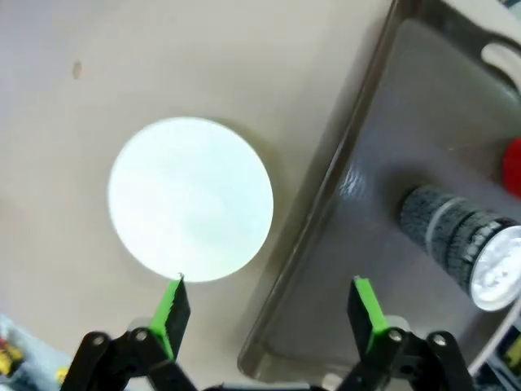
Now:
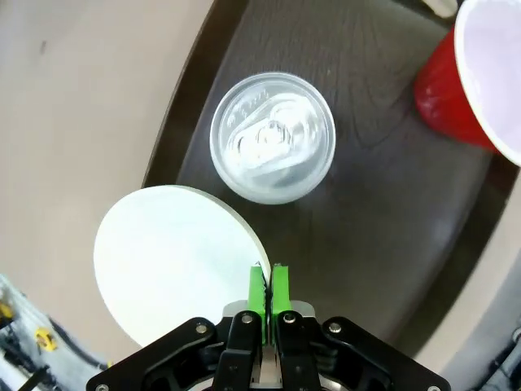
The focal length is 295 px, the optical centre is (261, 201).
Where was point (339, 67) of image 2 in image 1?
[458, 142]
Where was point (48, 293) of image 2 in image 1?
hidden
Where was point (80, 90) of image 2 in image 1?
hidden
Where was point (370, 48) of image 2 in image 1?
[480, 124]
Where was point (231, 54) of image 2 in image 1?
[370, 119]
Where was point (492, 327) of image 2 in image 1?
hidden
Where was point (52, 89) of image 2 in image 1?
[104, 130]
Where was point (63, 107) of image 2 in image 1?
hidden
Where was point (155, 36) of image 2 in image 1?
[273, 80]
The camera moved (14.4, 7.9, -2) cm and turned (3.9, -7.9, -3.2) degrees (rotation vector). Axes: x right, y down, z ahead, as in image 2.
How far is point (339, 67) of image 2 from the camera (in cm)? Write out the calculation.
Same point in image 1: (458, 142)
Lens distortion: too large to triangulate
Estimated depth ≈ 21.3 cm
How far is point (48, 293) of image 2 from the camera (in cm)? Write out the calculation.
Same point in image 1: hidden, so can't triangulate
Estimated depth ≈ 32.3 cm
